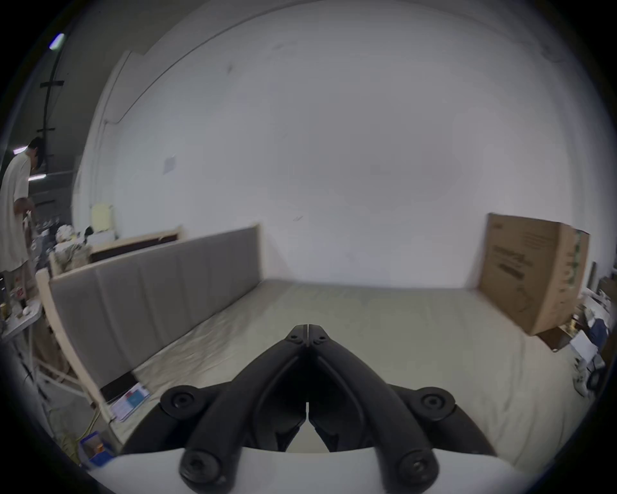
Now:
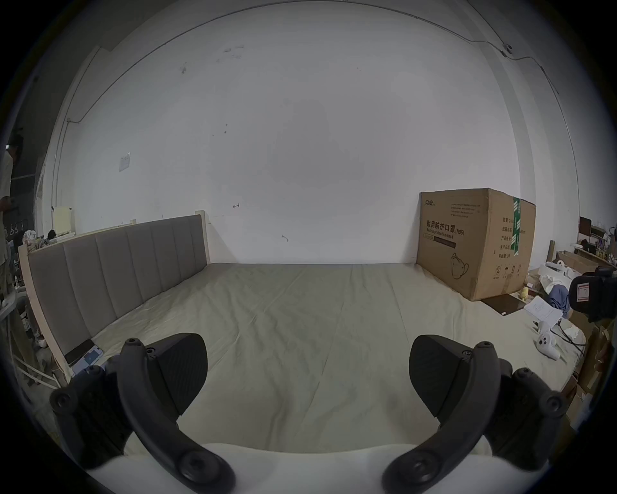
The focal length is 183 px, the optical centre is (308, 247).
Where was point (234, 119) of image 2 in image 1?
[291, 124]
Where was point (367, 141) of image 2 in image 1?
[437, 155]
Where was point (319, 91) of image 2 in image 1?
[383, 96]
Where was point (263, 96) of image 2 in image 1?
[323, 100]
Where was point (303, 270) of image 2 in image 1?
[370, 296]
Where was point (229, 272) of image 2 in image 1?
[289, 293]
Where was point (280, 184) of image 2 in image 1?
[346, 199]
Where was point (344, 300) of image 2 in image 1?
[421, 338]
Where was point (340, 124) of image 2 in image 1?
[409, 135]
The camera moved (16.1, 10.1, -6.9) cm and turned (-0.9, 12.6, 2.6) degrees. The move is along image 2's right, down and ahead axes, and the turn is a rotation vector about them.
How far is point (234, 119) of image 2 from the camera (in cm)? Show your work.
Same point in image 1: (291, 124)
Lens distortion: too large to triangulate
Estimated depth ≈ 101.8 cm
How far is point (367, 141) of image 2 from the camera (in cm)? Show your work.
Same point in image 1: (437, 155)
Lens distortion: too large to triangulate
Estimated depth ≈ 102.1 cm
